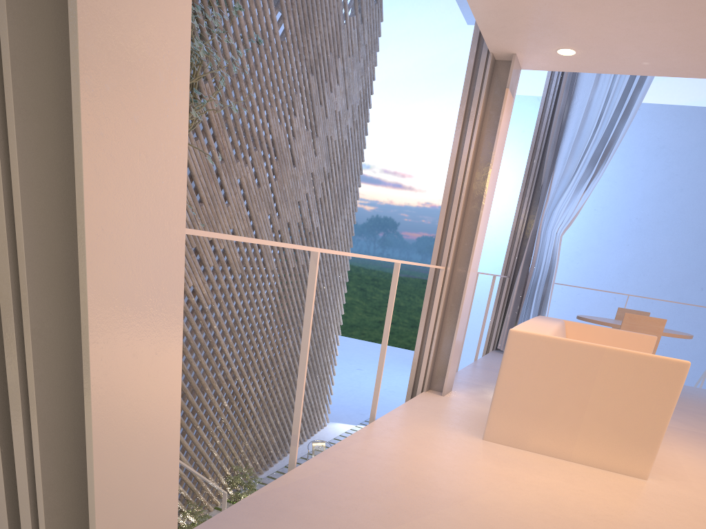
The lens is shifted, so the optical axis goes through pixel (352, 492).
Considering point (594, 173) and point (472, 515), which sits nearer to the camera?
point (472, 515)

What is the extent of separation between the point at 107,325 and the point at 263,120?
367cm

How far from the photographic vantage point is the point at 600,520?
52.2 inches

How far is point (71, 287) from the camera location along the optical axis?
24.7 inches

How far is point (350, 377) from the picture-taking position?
9.27 m

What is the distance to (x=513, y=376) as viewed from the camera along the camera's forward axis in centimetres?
172

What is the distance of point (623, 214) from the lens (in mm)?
8628

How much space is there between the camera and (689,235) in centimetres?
841

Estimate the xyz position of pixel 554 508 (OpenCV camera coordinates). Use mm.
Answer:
(481, 39, 1353)

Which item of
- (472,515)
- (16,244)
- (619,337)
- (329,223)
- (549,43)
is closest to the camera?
(16,244)

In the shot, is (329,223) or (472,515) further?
(329,223)

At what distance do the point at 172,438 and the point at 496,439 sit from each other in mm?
1267

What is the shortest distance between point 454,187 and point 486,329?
8.22 metres

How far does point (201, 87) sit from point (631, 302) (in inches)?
316

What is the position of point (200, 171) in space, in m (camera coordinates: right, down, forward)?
(-0.81, -1.70, 3.00)

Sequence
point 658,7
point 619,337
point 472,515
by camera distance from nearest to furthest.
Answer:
1. point 472,515
2. point 658,7
3. point 619,337

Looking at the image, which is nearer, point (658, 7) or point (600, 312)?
point (658, 7)

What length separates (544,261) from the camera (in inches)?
147

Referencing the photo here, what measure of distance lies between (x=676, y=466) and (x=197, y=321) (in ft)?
9.00

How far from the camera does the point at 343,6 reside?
4.41 m

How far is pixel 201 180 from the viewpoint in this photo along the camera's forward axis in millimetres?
3046

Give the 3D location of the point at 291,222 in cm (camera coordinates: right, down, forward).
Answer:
(-46, -204, 429)

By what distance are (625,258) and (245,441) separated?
7427 mm
